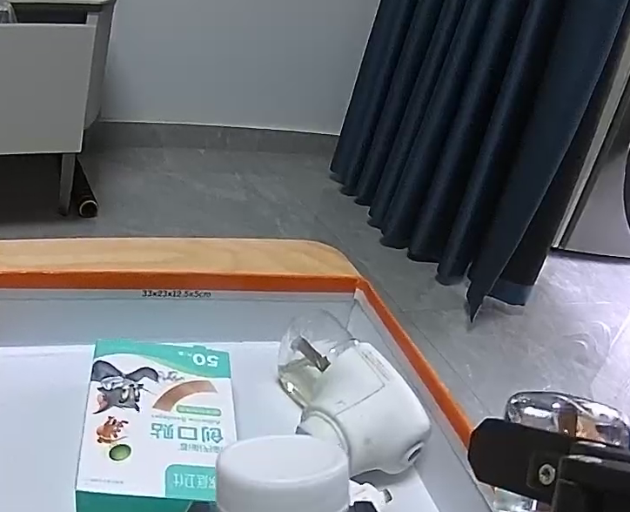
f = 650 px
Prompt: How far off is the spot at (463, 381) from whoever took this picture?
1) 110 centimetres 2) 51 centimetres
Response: 1

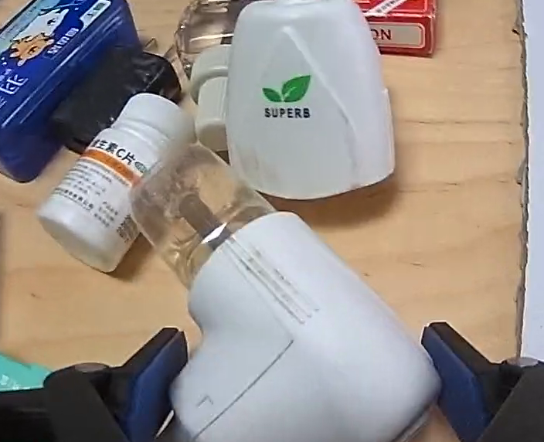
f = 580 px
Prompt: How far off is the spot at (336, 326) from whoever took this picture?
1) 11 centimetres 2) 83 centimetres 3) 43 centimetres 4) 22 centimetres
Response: 1

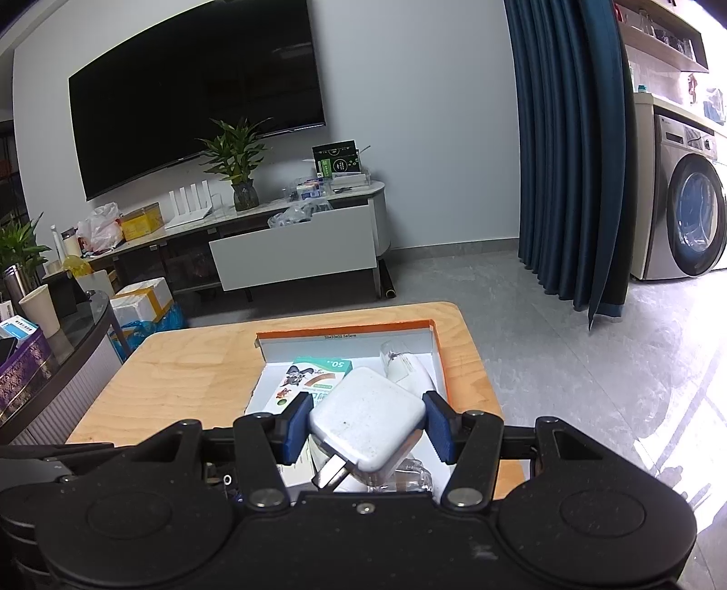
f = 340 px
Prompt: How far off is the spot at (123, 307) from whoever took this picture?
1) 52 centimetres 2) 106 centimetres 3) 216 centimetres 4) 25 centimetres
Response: 2

